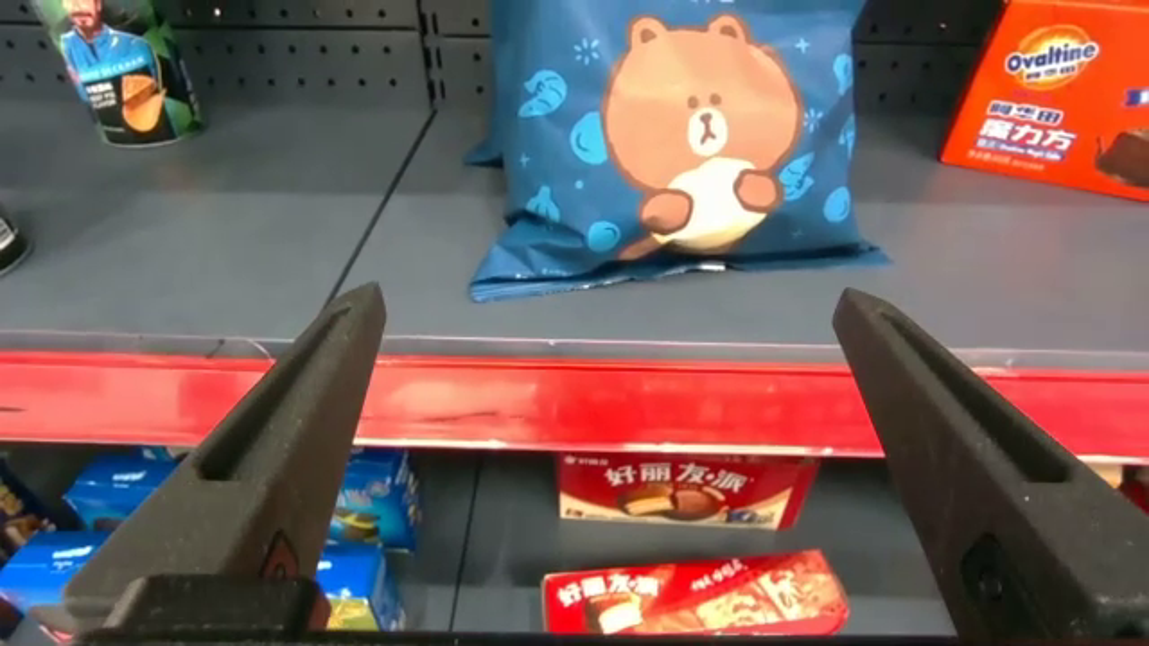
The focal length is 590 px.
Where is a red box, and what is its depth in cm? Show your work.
Position in the image: (711, 490)
Opposite edges: (558, 488), (804, 493)
Span in pixels = √((804 − 558)² + (493 − 488)²) = 246 px
Real span ≈ 25.6 cm
Depth = focal length × real span ÷ span in pixels = 590 × 25.6 ÷ 246 = 61.4 cm
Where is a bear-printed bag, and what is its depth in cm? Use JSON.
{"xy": [672, 140], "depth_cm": 26.5}
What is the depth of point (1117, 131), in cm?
35.0
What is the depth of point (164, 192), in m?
0.365
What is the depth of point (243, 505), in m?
0.070
